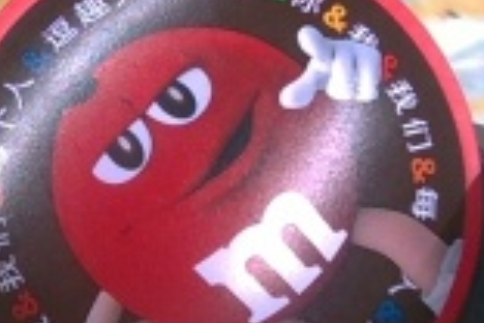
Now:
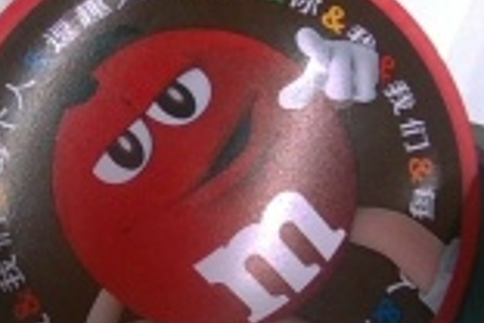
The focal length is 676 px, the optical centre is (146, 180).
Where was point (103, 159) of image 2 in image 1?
moved
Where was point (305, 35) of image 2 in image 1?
moved
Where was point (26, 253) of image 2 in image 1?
moved
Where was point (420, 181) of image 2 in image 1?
moved
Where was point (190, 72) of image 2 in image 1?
moved
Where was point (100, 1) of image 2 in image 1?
moved
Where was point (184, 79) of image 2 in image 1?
moved
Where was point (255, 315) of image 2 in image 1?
moved
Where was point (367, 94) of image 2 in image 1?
moved
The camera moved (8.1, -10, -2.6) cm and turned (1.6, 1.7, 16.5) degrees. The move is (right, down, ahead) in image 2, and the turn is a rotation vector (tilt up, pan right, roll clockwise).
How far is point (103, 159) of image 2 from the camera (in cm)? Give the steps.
In image 1: it moved, so can't triangulate
Estimated depth ≈ 8.6 cm
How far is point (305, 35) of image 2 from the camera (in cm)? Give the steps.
In image 1: it moved, so can't triangulate
Estimated depth ≈ 8.4 cm
